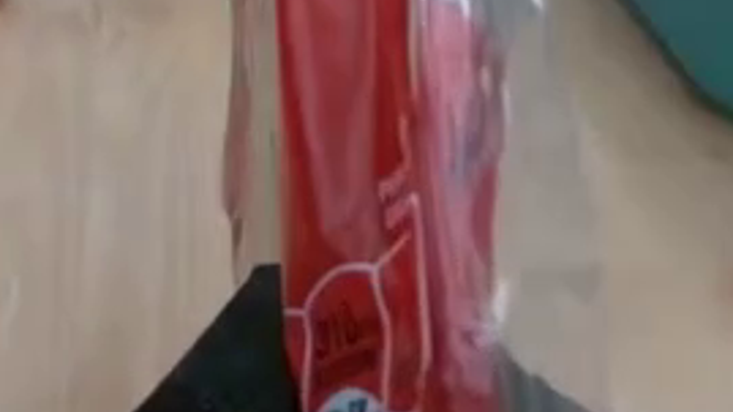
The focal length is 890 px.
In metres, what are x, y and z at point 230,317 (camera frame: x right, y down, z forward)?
(-0.014, 0.011, 0.087)

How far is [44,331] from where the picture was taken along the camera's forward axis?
9.94 inches

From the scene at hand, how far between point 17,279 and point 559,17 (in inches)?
10.01

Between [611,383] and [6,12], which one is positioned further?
[6,12]

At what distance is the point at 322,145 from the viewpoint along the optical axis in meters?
0.08

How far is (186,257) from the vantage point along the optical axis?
10.97 inches

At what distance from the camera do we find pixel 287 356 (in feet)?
0.26

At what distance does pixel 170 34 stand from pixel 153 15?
1.7 cm

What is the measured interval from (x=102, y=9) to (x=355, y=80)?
326mm

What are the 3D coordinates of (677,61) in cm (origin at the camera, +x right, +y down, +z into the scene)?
(12.3, -5.9, 37.6)

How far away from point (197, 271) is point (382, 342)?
212 millimetres

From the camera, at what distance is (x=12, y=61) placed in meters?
0.34

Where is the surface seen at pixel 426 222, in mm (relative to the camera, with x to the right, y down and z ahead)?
(4, 1, 73)

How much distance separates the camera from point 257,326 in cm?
8.4

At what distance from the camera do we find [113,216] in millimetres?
287

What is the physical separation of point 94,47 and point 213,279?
0.14m

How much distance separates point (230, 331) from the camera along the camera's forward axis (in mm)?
83

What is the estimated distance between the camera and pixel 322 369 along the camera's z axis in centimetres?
7.3
